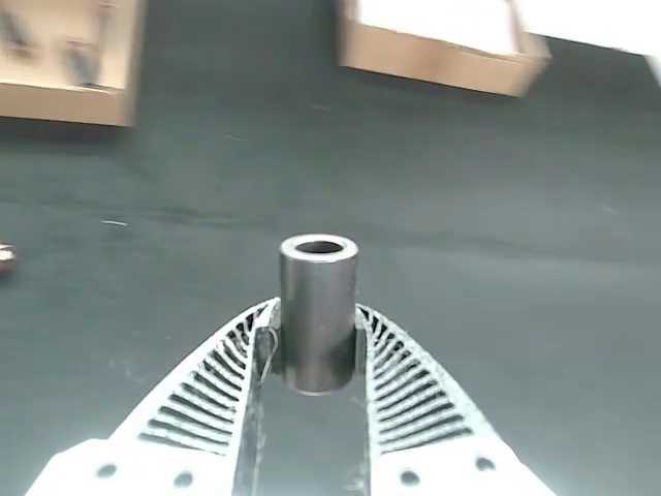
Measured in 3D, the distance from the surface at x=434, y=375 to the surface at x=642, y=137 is 0.585 m.
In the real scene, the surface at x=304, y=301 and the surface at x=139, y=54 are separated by 0.408 m, point to point.
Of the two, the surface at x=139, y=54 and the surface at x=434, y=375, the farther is the surface at x=139, y=54.
